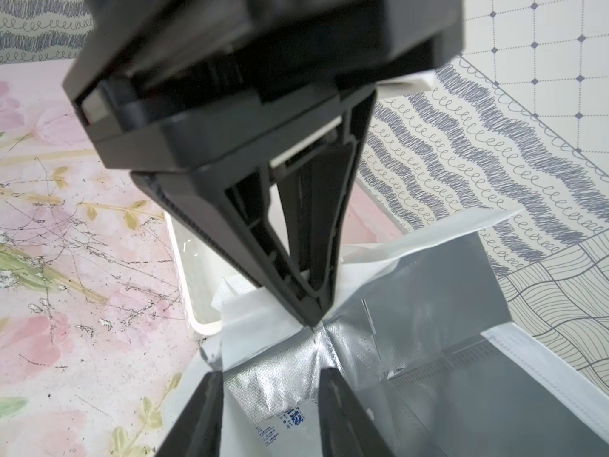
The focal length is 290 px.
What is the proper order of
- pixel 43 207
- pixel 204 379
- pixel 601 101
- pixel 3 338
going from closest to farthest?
pixel 204 379
pixel 3 338
pixel 43 207
pixel 601 101

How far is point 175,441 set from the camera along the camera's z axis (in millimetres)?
63

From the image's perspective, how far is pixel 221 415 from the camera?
0.301ft

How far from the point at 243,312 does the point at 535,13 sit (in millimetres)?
539

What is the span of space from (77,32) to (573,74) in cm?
80.3

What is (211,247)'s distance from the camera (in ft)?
0.28

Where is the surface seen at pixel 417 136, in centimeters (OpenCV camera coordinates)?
(20.7, -16.2, 56.3)

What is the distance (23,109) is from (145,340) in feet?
1.27

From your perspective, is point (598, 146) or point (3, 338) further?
point (598, 146)

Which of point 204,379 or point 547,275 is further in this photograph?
point 547,275

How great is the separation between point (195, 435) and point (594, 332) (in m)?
0.67

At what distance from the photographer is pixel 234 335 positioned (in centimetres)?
9.1

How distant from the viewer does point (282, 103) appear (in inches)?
2.32

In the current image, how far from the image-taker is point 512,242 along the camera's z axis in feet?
1.77

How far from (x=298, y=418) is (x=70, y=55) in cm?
70.8

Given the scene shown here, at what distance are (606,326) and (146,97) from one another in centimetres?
69.0

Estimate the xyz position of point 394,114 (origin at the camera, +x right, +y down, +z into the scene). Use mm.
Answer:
(170, -205, 572)

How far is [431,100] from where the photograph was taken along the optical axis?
20.65 inches

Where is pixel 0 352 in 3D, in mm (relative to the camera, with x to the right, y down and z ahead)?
(-303, 116, 250)

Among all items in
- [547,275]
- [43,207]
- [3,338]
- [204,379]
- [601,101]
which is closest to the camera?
[204,379]

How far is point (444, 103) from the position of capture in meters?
0.52

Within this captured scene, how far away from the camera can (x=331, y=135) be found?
0.08m

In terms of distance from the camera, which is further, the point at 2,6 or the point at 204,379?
the point at 2,6
